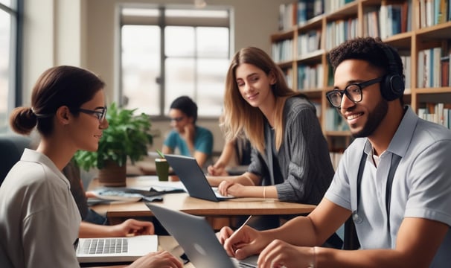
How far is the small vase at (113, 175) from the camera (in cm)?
294.7
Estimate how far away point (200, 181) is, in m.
2.416
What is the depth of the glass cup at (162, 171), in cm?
311.3
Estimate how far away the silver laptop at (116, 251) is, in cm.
162.5
